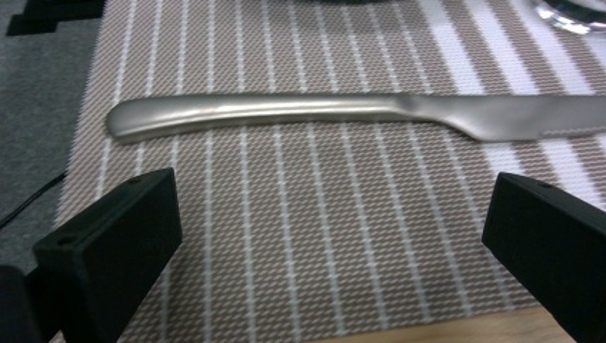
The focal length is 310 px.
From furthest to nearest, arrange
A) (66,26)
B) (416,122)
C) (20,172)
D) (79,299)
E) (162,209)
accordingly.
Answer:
(66,26) > (20,172) > (416,122) > (162,209) > (79,299)

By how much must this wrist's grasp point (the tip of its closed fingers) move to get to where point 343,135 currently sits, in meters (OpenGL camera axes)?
(0.006, 0.022, -0.006)

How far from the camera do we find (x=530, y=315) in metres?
0.09

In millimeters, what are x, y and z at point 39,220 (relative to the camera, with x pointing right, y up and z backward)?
(-566, -105, -659)

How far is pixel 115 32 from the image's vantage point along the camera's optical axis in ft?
0.47

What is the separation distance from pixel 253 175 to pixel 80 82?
93.5 cm

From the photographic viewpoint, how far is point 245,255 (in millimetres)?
100

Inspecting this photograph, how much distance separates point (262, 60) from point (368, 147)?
2.41 inches

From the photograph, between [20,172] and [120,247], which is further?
[20,172]

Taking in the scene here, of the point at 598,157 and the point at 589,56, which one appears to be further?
the point at 589,56

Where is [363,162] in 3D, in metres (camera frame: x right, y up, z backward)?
(0.022, 0.004, -0.114)

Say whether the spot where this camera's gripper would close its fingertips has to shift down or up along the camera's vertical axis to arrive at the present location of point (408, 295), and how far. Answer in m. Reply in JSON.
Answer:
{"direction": "down", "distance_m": 0.030}

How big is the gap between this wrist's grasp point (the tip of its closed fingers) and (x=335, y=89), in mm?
45

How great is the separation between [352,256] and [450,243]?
0.03 metres

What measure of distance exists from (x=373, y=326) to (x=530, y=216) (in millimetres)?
51

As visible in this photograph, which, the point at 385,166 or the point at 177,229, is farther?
the point at 385,166

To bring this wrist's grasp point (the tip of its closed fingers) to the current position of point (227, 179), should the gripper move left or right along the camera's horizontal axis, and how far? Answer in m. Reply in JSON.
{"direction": "left", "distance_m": 0.037}

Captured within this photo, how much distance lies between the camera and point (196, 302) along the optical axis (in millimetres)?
94

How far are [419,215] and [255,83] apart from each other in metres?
0.08

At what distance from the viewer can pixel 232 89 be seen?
129 millimetres

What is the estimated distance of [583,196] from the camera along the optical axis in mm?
108

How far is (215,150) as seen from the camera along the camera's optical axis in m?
0.12

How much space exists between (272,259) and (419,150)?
67 millimetres

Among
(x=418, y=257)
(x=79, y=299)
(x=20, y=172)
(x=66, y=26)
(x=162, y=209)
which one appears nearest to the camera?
(x=79, y=299)

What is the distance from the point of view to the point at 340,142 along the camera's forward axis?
11.8cm

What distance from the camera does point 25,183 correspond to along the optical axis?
27.19 inches

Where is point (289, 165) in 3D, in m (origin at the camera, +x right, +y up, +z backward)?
(-0.005, 0.002, -0.114)
